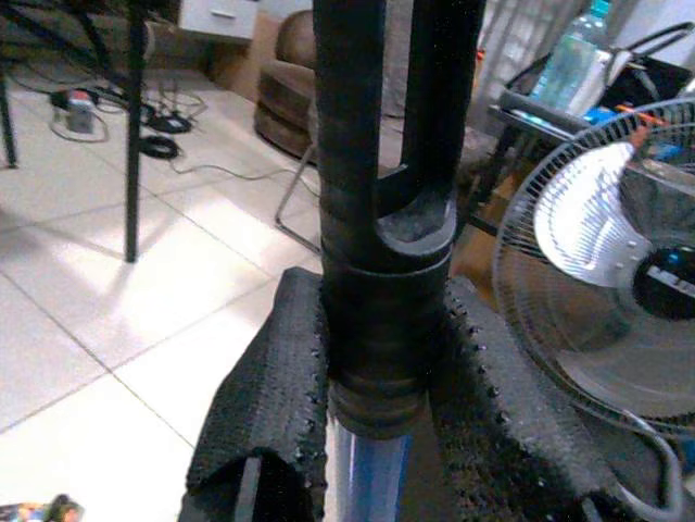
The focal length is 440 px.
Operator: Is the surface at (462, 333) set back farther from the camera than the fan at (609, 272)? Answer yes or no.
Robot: no
